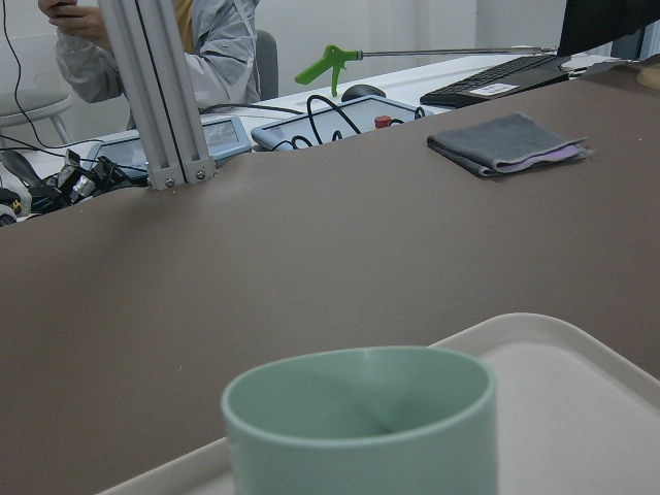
Input: Estimate the real-world distance between the surface at [451, 194] and the surface at [211, 201].
Output: approx. 23.1 cm
Input: Estimate the real-world distance between the surface at [228, 297] and the surface at [122, 75].
Output: approx. 25.3 cm
Input: Estimate the real-world distance between the surface at [216, 339] and the surface at [3, 264].
Output: approx. 24.0 cm
Input: Range to the surface at [122, 75]?
Output: approx. 44.3 cm
Input: How far off is the surface at [211, 201] from whoever took this picture?
Output: approx. 47.4 cm
